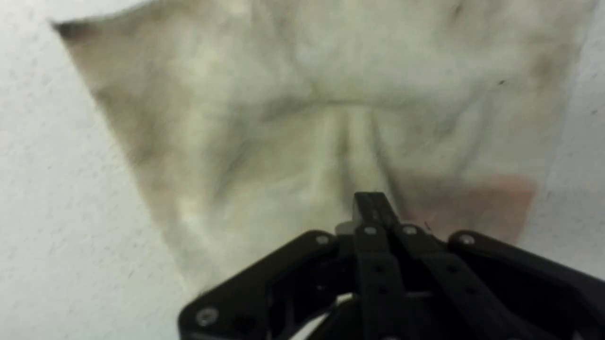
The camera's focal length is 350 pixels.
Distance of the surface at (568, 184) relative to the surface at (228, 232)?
9.2 inches
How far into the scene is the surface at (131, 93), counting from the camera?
8.6 inches
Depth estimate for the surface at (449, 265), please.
3.9 inches
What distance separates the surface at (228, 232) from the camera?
10.0 inches
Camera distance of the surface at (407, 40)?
7.9 inches
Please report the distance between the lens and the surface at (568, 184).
9.1 inches
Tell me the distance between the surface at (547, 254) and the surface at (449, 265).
8.1 inches
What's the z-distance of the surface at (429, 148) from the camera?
8.8 inches
